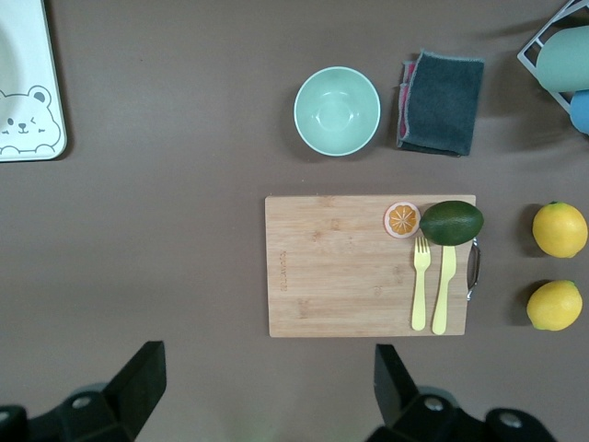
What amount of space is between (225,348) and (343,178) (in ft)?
1.163

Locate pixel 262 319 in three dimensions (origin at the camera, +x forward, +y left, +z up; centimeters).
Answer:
(60.7, 5.8, -16.4)

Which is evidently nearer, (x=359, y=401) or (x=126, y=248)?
(x=126, y=248)

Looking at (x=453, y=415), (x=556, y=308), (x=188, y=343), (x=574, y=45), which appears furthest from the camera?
(x=188, y=343)

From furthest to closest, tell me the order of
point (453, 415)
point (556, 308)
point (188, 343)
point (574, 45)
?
point (188, 343) > point (556, 308) > point (574, 45) > point (453, 415)

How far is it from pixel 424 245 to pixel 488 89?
9.97 inches

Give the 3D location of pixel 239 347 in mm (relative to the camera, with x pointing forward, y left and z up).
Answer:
(617, 99, -217)

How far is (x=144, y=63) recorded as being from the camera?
535 mm

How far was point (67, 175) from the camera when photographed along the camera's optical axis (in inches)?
22.37

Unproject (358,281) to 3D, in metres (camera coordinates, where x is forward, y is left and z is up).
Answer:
(0.579, -0.100, -0.095)

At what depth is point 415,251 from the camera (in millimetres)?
561

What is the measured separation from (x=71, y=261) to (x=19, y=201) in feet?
0.411

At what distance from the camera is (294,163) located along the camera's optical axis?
558mm

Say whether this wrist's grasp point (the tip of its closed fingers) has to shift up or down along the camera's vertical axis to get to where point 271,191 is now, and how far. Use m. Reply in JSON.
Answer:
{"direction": "up", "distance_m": 0.110}

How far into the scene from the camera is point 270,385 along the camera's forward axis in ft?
2.065

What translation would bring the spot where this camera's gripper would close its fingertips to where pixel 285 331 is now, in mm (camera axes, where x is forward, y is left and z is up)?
(435, 8, -124)

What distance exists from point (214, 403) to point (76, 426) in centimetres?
61.3

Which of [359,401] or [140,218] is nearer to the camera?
[140,218]

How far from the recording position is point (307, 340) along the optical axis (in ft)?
2.008

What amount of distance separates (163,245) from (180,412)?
1.024 ft

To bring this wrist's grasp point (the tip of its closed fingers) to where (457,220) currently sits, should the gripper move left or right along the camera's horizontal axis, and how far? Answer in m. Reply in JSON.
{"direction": "right", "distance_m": 0.236}

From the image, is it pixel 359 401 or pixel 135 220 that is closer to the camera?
pixel 135 220

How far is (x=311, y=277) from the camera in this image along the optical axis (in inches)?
22.80

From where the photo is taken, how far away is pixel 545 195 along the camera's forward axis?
56.0 centimetres

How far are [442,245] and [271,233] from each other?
25.8 cm

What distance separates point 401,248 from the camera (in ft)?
1.855

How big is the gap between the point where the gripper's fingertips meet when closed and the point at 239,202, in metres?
0.425
